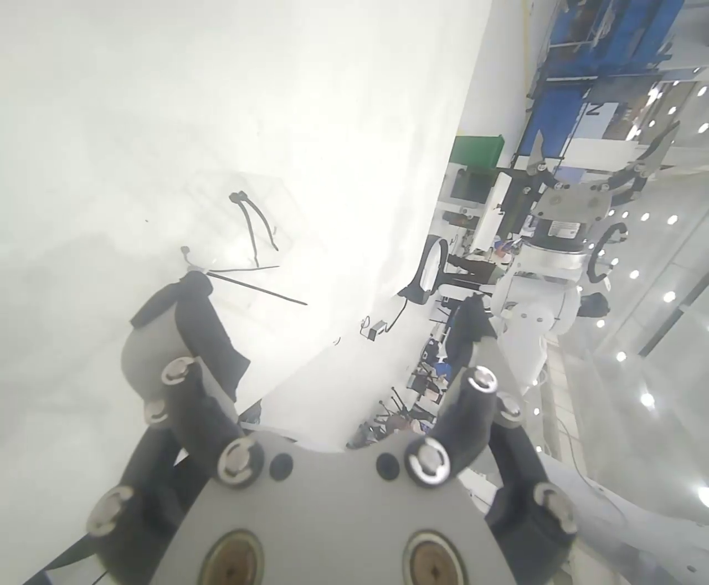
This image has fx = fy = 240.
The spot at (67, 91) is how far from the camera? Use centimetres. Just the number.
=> 11.1
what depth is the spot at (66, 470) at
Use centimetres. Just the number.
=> 16.5
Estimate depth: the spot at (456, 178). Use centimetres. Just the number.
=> 269.8
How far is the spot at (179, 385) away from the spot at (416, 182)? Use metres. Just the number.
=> 0.504
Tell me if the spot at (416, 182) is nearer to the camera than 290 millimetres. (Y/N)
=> N
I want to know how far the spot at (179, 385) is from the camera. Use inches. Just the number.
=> 2.9
